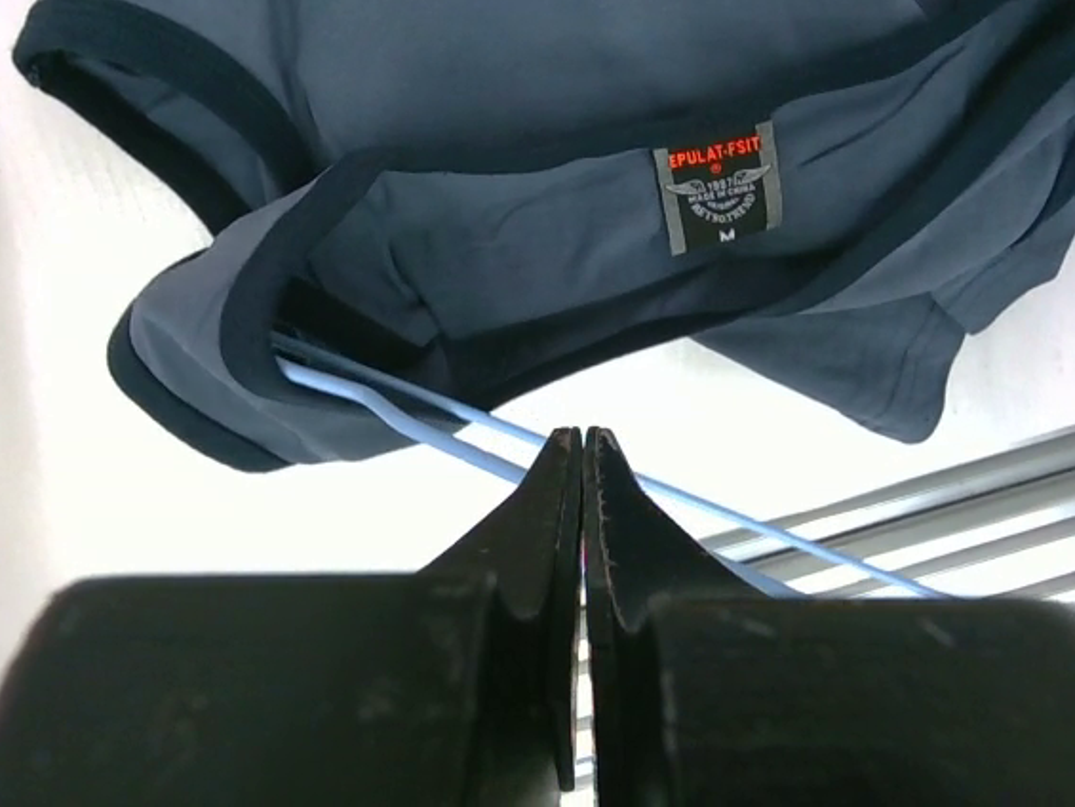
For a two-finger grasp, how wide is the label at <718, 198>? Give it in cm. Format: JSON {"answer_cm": 4.0}
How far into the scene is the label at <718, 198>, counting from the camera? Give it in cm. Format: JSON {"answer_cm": 25.5}
